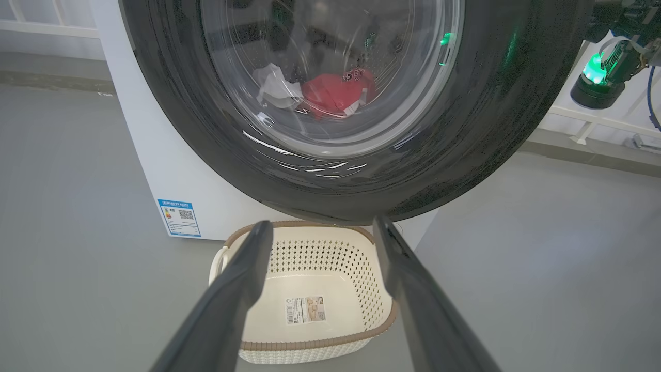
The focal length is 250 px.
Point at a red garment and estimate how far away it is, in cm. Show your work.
Location: (336, 93)
Endpoints: (304, 101), (374, 88)
Apparent span = √((374 - 304)² + (101 - 88)²) = 71 px
True span ≈ 12.3 cm
Depth = focal length · true span / apparent span = 250 · 12.3 / 71 = 43.3 cm
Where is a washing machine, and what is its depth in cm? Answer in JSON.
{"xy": [327, 111], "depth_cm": 43.4}
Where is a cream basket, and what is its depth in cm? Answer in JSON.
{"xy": [322, 260], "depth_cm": 52.3}
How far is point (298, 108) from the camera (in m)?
0.45
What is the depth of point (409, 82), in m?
0.37
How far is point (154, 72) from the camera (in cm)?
30.3
